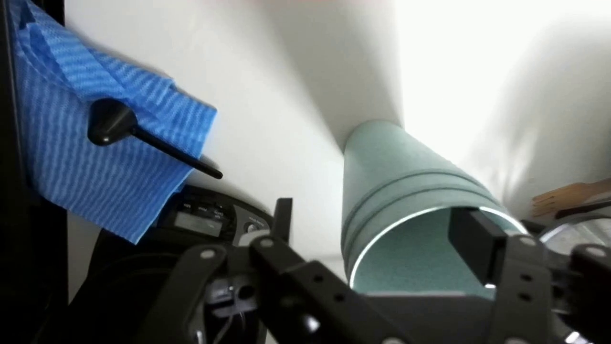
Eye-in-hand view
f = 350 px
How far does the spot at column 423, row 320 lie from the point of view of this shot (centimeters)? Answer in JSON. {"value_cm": 8.7}
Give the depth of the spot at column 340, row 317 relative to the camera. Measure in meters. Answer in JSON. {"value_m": 0.078}
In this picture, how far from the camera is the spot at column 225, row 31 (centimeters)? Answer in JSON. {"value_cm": 26.1}
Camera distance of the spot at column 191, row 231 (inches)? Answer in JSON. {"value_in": 11.7}
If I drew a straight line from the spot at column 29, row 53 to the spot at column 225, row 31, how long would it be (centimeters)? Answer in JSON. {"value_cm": 13.5}
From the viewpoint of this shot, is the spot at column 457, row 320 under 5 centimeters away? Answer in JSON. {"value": false}
